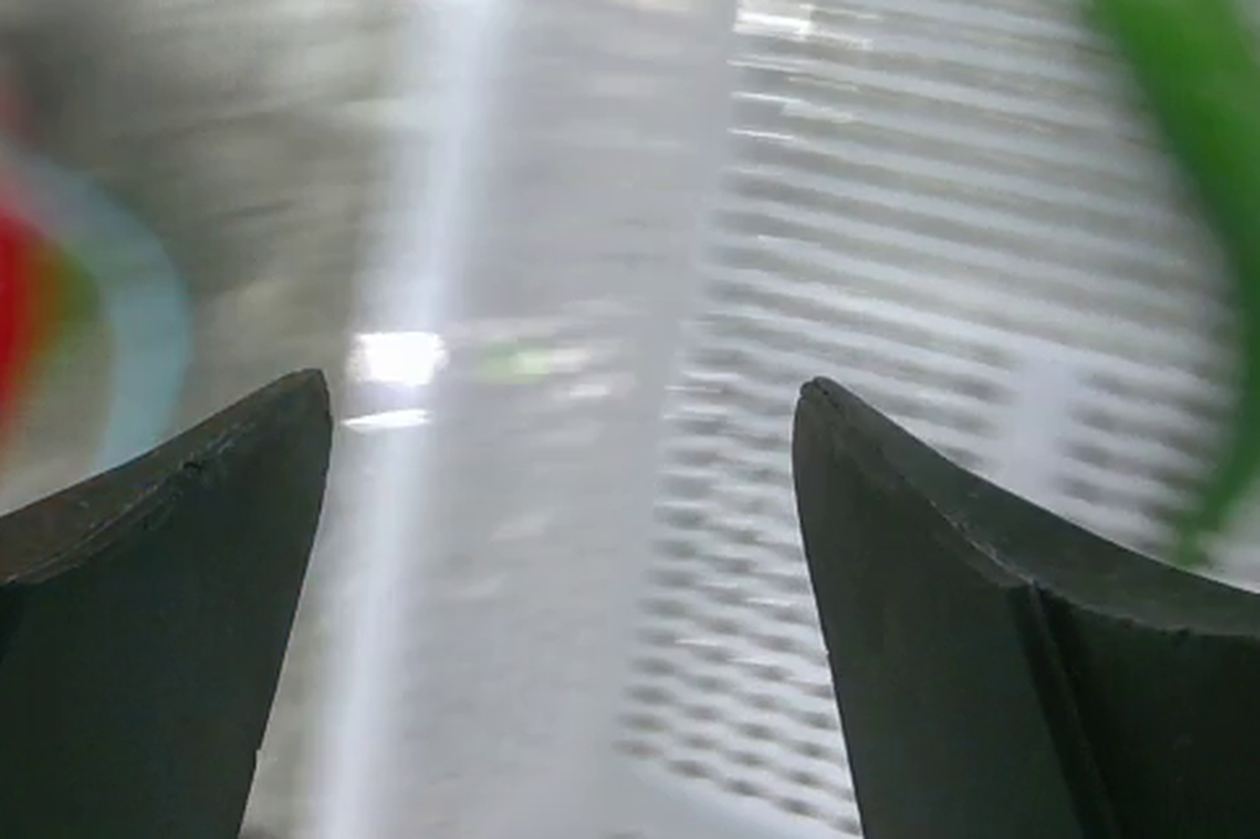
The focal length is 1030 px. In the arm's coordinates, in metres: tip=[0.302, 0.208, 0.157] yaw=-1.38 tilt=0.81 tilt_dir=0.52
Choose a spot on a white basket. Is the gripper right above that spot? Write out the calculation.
White basket: at (782, 124)
Where the gripper would land: (738, 283)
Gap right in the image: about 0.011 m
Gap up in the image: about 0.042 m
Image right, in the arm's axes = (cos(yaw), sin(yaw)) = (cos(-1.38), sin(-1.38)) = (0.190, -0.982)
Image up, in the arm's axes = (-sin(yaw), cos(yaw)) = (0.982, 0.190)
Move = gap right * image right + gap up * image up = 0.011 * (0.190, -0.982) + 0.042 * (0.982, 0.190) = (0.043, -0.003) m
New position = tip + move = (0.302, 0.208) + (0.043, -0.003) = (0.345, 0.205) m
Distance to move = sqrt(0.043^2 + (-0.003)^2) = 0.043 m
Lined up (within 0.02 m)? 0.043 >= 0.02, so no
